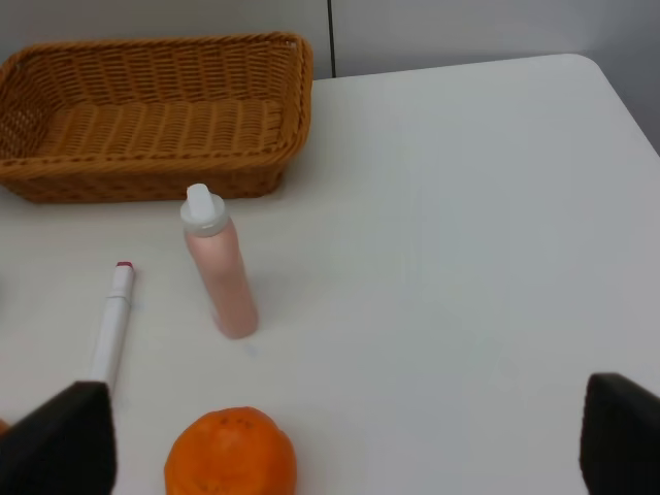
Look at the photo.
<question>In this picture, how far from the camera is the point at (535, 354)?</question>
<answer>Around 42.7 centimetres.</answer>
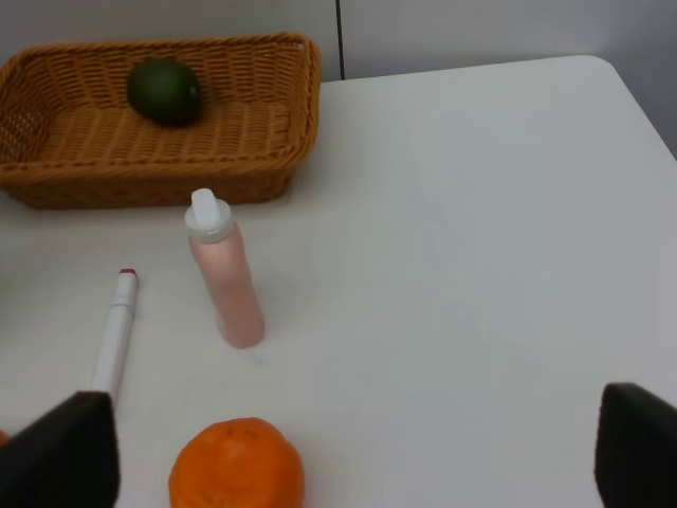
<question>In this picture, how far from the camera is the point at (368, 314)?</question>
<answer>Around 46.3 centimetres.</answer>
